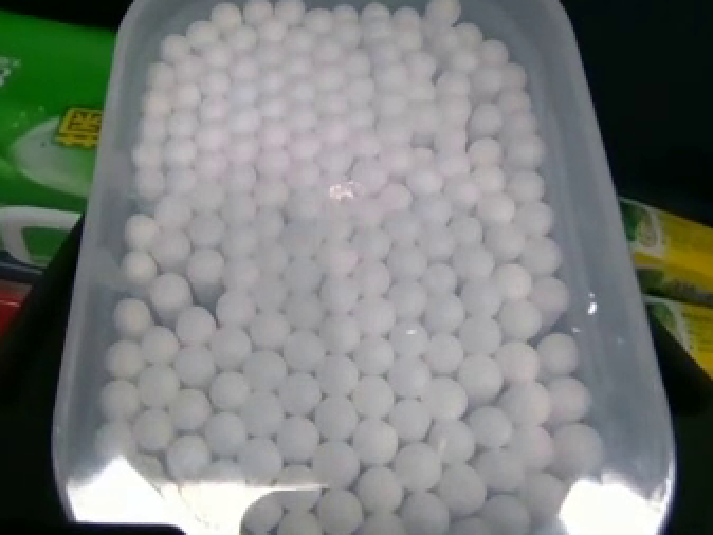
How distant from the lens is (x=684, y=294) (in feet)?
1.248

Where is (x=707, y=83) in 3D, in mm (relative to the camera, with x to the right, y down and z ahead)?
(248, -133, 531)

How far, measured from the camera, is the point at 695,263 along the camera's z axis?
0.372 meters

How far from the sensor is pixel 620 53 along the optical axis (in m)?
0.508

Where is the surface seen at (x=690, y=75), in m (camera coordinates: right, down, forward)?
(0.235, -0.139, 0.526)

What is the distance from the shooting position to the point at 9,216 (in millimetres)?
213

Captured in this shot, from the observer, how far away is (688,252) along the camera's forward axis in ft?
1.224

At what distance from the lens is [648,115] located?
0.510 meters

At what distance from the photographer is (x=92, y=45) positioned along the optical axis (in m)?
0.225

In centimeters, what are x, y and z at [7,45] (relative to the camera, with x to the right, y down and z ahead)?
(-11.7, -7.5, 21.5)

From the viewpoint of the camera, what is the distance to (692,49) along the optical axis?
1.711 ft

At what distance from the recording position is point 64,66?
21.9 cm
